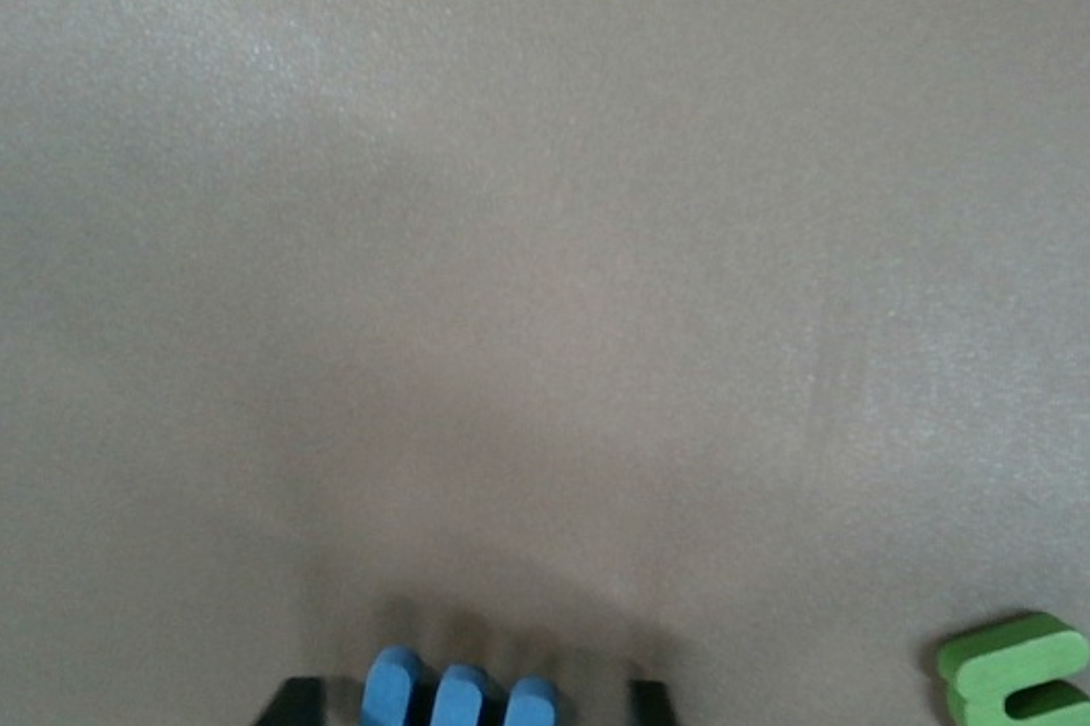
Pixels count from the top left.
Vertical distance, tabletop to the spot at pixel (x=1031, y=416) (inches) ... 0.0
